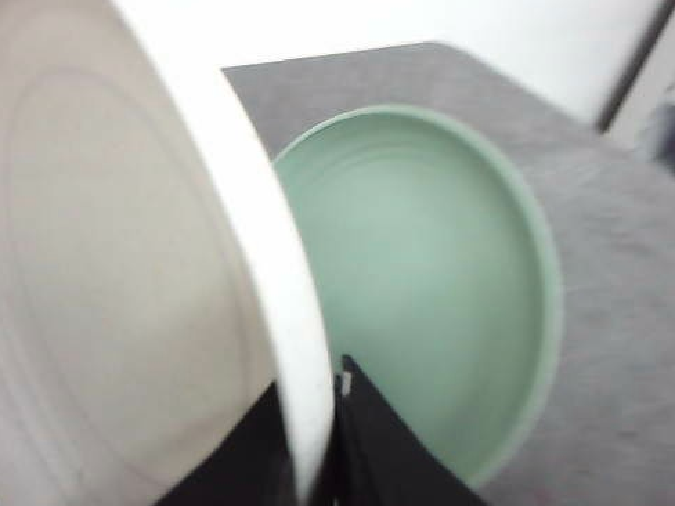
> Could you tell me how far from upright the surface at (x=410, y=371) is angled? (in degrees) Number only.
34
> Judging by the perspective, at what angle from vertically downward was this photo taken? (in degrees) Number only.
51
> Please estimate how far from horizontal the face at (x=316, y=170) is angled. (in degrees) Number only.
67
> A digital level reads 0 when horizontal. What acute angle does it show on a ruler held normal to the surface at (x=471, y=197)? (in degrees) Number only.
14
